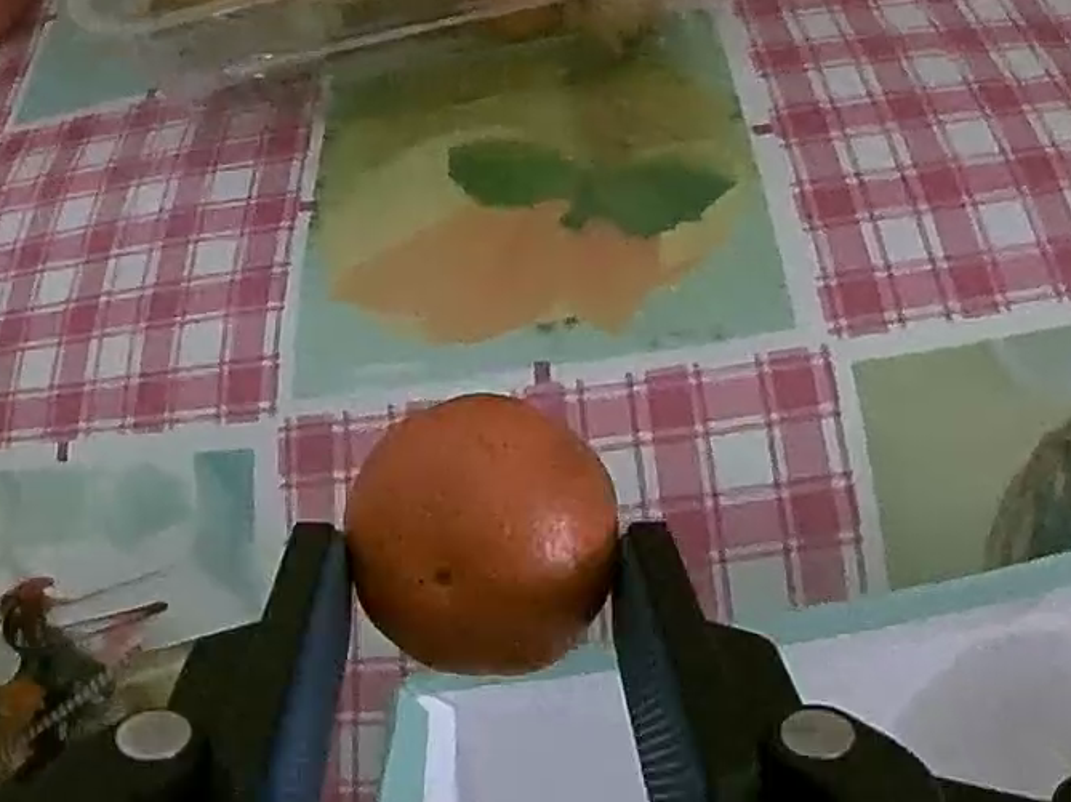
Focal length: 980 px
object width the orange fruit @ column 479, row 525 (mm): 31
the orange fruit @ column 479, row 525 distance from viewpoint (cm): 10.4
